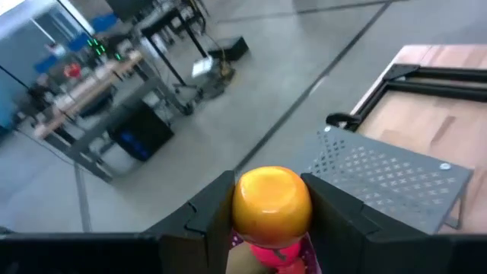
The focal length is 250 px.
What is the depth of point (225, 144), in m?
2.267
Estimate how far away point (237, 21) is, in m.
4.530
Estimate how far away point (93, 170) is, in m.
2.766
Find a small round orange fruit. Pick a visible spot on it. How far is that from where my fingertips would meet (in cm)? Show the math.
Where the fingertips would meet: pixel (268, 182), depth ≈ 11.0 cm
Small round orange fruit: pixel (271, 208), depth ≈ 7.8 cm
Forward = object depth - fingertip depth = 7.8 - 11.0 = -3.2 cm
Right of the fingertips ≈ -0.2 cm
Down from the fingertips ≈ 0.3 cm
Straight-line distance = sqrt(forward^2 + right^2 + down^2) = sqrt((-3.2)^2 + (-0.2)^2 + 0.3^2) = 3.2 cm
